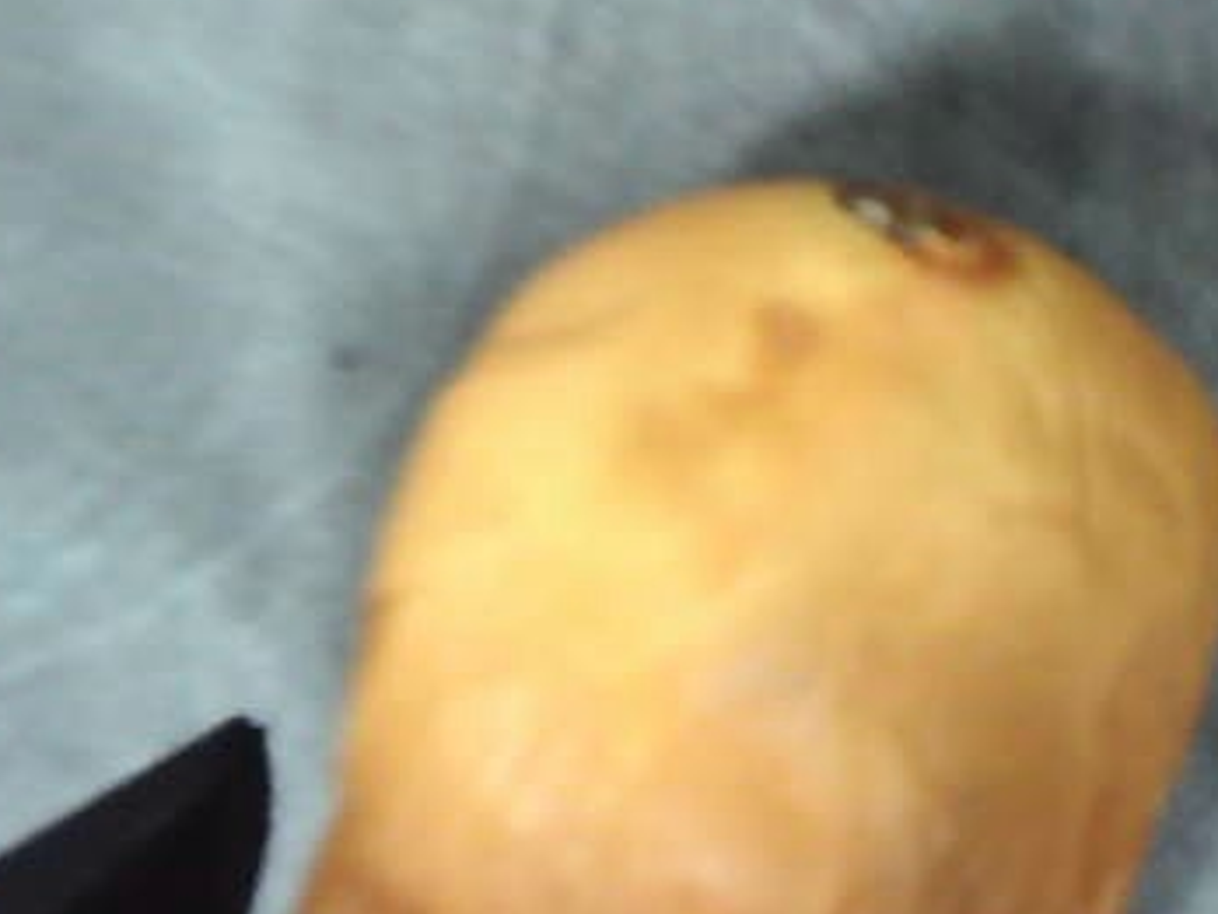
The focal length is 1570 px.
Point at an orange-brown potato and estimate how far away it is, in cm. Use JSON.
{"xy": [810, 551], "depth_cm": 7.7}
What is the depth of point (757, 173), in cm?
11.9
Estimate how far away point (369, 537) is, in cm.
13.1
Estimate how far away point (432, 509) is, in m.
0.09
